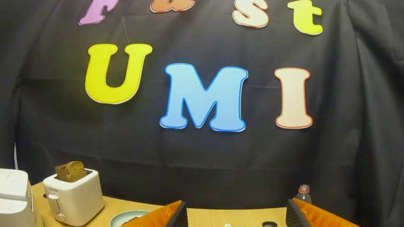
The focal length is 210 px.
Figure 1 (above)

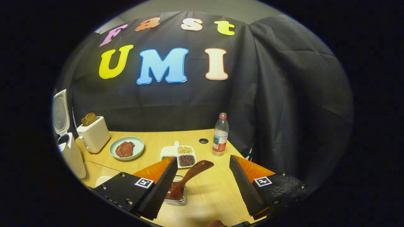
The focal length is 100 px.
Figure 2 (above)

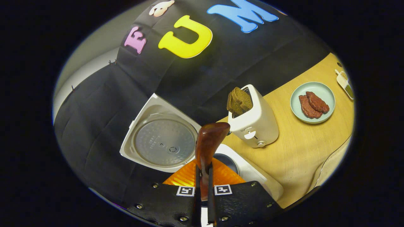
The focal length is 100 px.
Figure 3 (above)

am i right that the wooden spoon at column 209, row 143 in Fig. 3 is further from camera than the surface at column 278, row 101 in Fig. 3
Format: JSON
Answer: {"value": false}
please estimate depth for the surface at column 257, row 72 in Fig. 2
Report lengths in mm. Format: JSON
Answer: {"value_mm": 625}
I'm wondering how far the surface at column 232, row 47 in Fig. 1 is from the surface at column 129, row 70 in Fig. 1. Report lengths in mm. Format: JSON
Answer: {"value_mm": 475}
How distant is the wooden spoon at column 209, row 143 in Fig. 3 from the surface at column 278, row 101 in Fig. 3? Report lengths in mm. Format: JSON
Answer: {"value_mm": 493}
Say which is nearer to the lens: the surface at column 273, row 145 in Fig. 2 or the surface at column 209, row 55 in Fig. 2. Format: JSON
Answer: {"value": "surface at column 273, row 145 in Fig. 2"}
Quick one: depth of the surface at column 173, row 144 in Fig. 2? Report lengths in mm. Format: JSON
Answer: {"value_mm": 516}
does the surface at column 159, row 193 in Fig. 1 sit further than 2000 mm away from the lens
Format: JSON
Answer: {"value": false}
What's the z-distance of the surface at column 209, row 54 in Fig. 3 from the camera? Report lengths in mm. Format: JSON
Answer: {"value_mm": 480}
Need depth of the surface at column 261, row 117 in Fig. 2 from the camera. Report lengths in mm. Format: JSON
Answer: {"value_mm": 609}
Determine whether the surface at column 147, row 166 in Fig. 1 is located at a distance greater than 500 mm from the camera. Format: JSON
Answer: {"value": true}
